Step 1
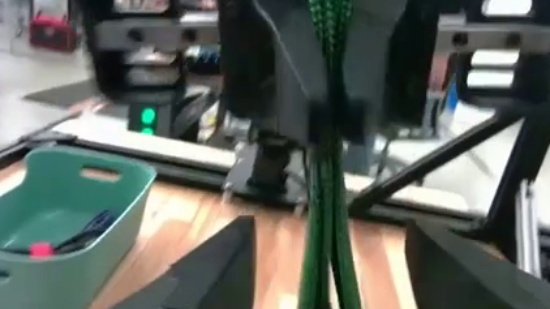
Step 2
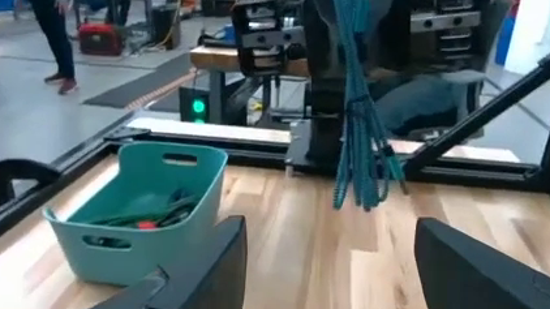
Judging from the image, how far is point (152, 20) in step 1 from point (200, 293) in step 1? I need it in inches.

5.3 inches

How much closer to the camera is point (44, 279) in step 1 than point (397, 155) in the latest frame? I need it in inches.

13.4 inches

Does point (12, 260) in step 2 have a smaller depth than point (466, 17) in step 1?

Nope

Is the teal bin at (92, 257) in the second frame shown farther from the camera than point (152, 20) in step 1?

Yep

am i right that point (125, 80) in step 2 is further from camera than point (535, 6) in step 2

Yep

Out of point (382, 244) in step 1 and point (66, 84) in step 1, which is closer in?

Point (382, 244) in step 1

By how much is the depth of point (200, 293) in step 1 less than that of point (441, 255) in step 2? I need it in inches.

0.8 inches

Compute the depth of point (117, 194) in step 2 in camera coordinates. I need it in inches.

21.7 inches

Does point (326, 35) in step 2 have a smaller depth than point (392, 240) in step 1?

Yep

